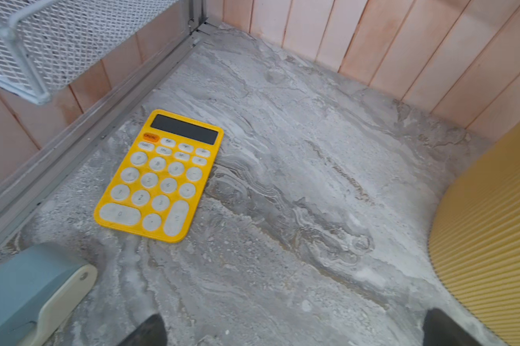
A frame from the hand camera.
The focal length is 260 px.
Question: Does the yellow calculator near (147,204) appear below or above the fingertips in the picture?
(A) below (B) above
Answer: (B)

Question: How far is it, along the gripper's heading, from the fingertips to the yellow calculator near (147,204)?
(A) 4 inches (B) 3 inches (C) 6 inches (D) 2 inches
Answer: (C)

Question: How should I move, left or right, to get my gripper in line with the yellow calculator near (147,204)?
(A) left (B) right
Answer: (A)

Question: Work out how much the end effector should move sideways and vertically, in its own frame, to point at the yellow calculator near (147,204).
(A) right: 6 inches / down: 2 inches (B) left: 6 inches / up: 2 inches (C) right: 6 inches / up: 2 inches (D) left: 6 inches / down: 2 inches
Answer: (D)

